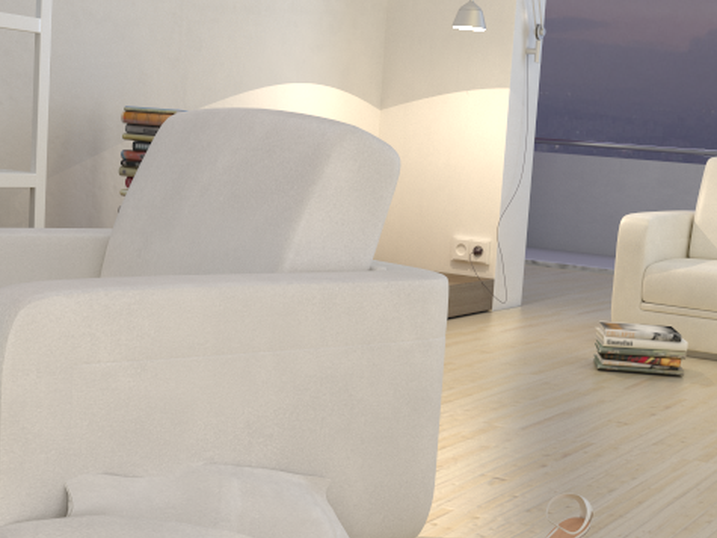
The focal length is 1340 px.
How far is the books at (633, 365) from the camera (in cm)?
518.5
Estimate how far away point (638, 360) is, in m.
5.173
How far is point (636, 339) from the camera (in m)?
5.153
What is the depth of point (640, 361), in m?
5.163
